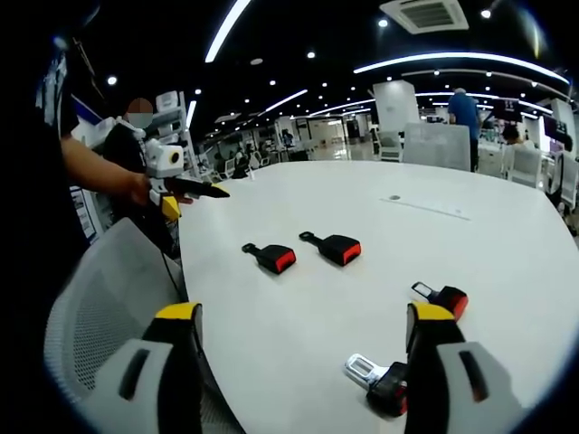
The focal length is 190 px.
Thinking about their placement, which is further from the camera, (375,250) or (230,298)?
(375,250)

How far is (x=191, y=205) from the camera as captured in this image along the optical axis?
103.1 centimetres

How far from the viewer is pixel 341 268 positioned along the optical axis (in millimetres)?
311

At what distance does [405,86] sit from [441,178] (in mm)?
5167

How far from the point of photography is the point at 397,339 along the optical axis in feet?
0.55

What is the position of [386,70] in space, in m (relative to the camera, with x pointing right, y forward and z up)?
(2.295, 3.301, 3.839)

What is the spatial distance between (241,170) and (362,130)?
4967 mm

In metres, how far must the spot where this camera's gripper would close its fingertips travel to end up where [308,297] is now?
0.15

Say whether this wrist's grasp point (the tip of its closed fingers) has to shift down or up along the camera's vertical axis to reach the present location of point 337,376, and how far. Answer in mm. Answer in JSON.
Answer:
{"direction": "down", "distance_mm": 100}

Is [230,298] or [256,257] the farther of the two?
[256,257]

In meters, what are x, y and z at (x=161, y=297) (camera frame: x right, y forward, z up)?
(-0.237, 0.254, -0.135)

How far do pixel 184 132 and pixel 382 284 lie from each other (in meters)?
2.72

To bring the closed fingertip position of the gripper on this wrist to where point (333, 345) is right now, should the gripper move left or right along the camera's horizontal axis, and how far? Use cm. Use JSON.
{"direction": "right", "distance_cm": 3.9}

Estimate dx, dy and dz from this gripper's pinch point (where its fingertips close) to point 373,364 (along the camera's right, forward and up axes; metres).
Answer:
(0.076, 0.020, -0.089)

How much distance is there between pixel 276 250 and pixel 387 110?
5.58 metres

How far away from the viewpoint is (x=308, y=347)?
0.619ft

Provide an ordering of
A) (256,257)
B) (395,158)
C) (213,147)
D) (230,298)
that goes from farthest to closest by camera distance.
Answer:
(213,147) → (395,158) → (256,257) → (230,298)

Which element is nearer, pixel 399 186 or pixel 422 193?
pixel 422 193

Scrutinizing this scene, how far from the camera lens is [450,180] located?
0.59 metres

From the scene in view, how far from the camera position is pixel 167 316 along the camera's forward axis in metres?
0.10

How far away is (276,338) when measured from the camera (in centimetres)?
20.8

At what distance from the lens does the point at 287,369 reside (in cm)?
16.5

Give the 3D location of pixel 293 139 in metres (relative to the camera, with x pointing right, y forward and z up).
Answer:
(-0.088, 5.652, 2.566)

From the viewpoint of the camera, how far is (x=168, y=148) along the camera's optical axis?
0.30 m

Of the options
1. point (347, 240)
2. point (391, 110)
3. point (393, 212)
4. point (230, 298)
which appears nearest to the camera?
point (230, 298)

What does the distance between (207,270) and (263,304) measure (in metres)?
0.18

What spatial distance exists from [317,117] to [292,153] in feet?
5.04
